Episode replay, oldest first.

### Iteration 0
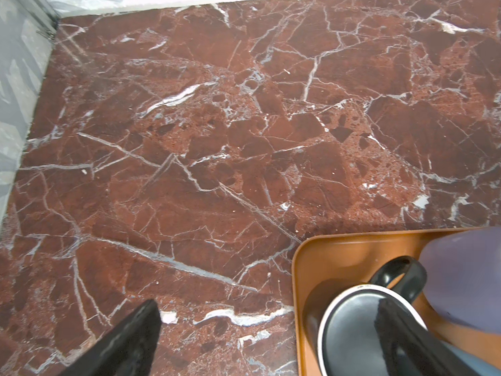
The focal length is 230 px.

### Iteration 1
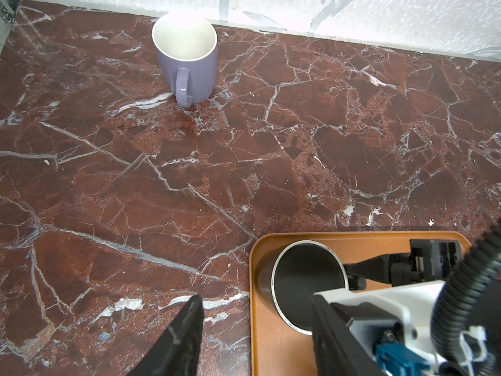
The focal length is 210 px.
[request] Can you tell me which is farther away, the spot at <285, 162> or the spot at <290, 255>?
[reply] the spot at <285, 162>
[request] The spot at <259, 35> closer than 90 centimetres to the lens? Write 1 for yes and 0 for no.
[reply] 1
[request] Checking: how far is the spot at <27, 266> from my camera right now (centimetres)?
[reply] ~26.0 centimetres
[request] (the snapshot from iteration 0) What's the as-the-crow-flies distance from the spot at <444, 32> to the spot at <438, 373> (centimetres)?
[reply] ~48.3 centimetres
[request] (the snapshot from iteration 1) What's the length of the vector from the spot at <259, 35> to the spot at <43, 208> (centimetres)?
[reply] ~46.0 centimetres
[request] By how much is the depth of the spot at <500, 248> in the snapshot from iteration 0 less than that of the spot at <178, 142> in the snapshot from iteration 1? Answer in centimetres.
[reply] 17.6 centimetres
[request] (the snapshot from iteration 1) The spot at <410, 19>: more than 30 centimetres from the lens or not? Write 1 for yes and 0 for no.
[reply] 1
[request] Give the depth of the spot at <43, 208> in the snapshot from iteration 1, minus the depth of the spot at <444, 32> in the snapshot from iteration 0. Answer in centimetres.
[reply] -6.1 centimetres
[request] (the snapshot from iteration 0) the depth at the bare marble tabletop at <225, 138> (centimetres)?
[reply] ~32.6 centimetres
